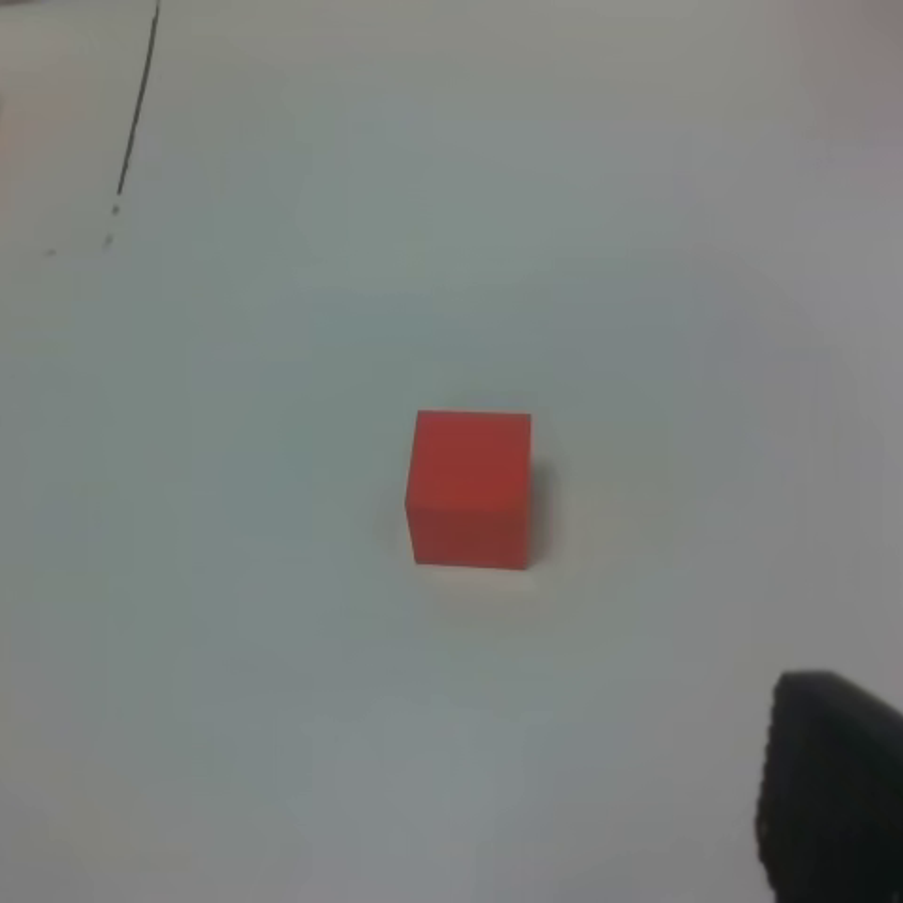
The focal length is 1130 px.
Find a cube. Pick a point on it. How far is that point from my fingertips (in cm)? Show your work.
Where the fingertips would meet: at (352, 749), depth ~ 12.0 cm
Cube: at (469, 486), depth ~ 37.2 cm
Forward = object depth - fingertip depth = 37.2 - 12.0 = 25.2 cm
Right of the fingertips ~ 4.8 cm
Down from the fingertips ~ -2.2 cm
Distance = sqrt(forward**2 + right**2 + down**2) = sqrt(25.2**2 + 4.8**2 + (-2.2)**2) = 25.7 cm
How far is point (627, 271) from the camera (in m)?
0.466
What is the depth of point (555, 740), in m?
0.351
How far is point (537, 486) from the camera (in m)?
0.410
